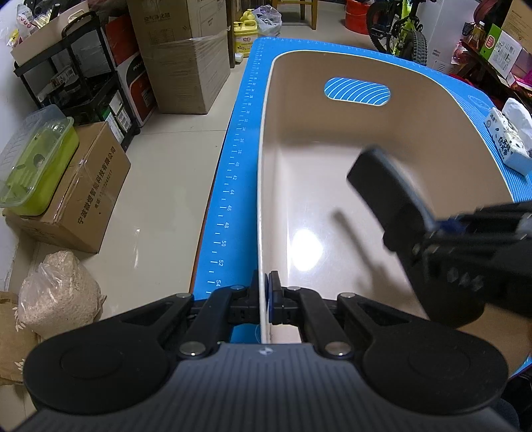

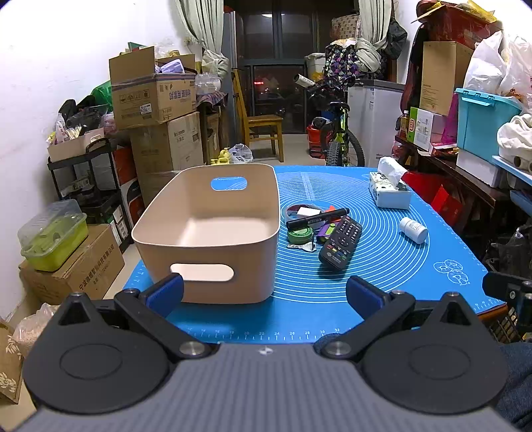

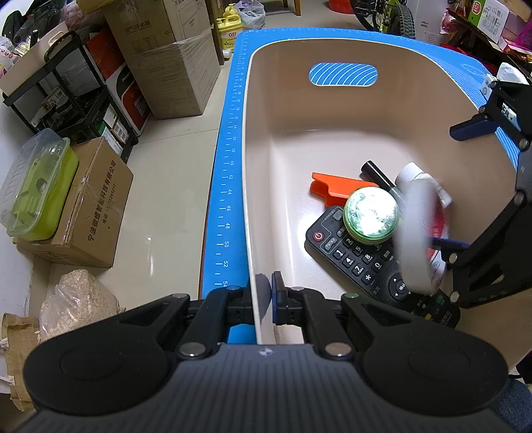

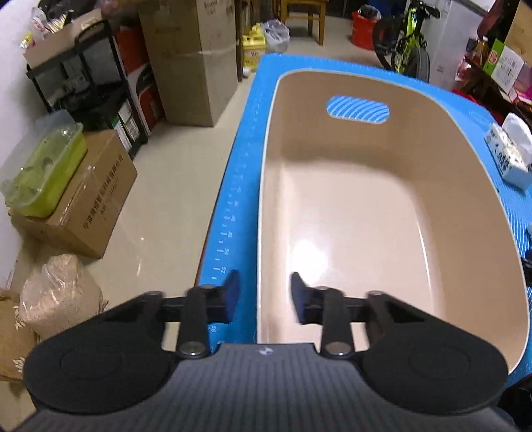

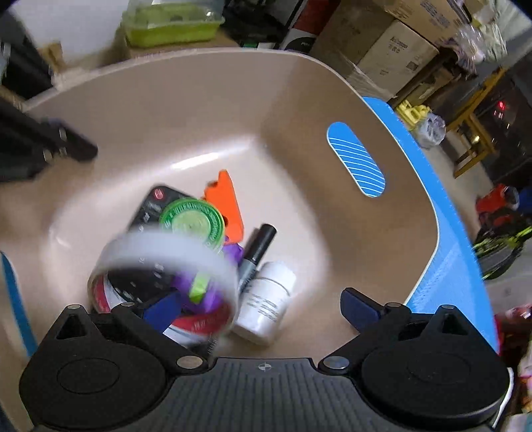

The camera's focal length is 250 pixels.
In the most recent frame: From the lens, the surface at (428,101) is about one hundred twenty-four centimetres away.
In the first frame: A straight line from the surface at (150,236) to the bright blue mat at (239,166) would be fifty-eight centimetres long.
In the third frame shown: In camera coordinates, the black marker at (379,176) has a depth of twenty-four centimetres.
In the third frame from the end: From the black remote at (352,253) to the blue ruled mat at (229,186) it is fourteen centimetres.
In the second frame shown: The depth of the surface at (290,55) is two hundred eighty-five centimetres.
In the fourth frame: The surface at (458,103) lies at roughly forty-six centimetres from the camera.
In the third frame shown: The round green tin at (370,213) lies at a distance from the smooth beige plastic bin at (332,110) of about fifteen centimetres.
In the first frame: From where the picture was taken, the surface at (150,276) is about sixty-seven centimetres away.
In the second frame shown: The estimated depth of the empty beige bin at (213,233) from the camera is fifty-one centimetres.
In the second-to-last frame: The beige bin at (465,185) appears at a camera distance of nineteen centimetres.
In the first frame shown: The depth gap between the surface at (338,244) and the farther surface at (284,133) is five centimetres.
